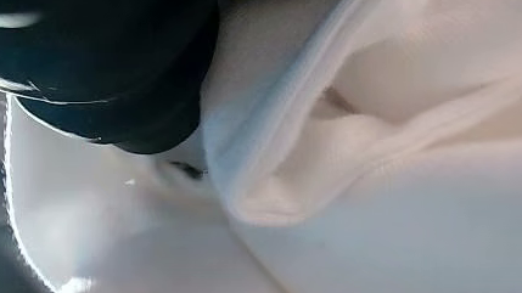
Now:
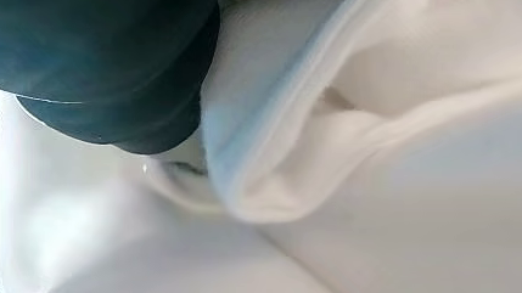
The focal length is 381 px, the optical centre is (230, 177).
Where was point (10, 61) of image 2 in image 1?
on the gripper
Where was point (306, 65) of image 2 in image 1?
moved
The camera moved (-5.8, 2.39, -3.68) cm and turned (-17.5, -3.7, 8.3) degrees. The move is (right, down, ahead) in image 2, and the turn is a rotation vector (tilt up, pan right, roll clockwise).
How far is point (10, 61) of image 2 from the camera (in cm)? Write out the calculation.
Match in image 1: it moves with the camera, so can't triangulate
Depth by eye ≈ 5.8 cm
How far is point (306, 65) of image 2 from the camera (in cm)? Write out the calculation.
Match in image 1: it moved, so can't triangulate
Depth by eye ≈ 6.6 cm
